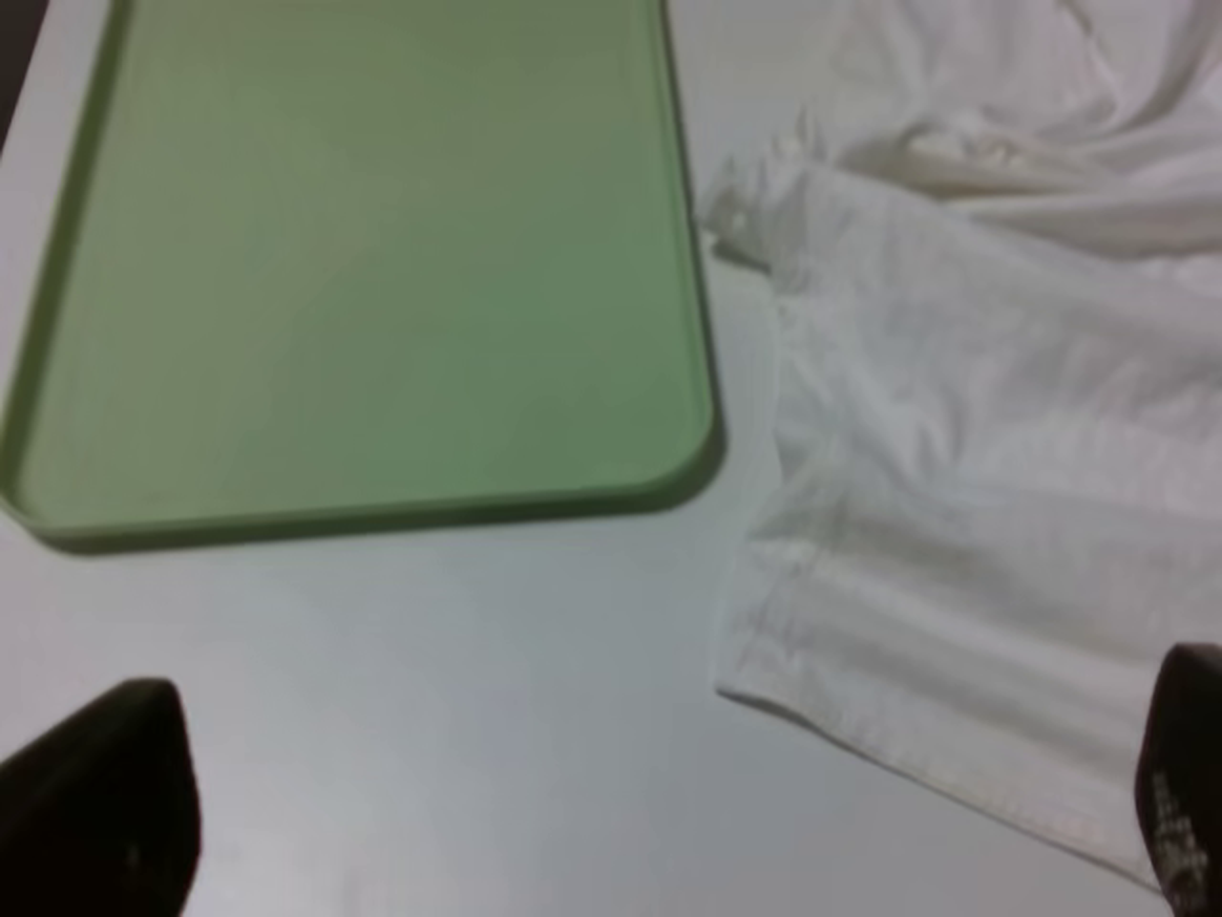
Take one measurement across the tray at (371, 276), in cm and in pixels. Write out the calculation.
Actual size ≈ 26.0 cm
Opposite edges: (42, 279), (694, 237)
Apparent size = √((694 - 42)² + (279 - 237)²) = 653 px
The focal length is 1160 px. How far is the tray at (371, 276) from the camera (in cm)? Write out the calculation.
Distance = focal length · actual size / apparent size = 1160 · 26.0 / 653 = 46.2 cm
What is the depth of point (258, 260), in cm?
47.0
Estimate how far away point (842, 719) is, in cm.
36.4
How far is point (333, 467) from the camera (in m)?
0.419
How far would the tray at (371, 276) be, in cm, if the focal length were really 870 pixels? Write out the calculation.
Distance = focal length · actual size / apparent size = 870 · 26.0 / 653 = 34.6 cm
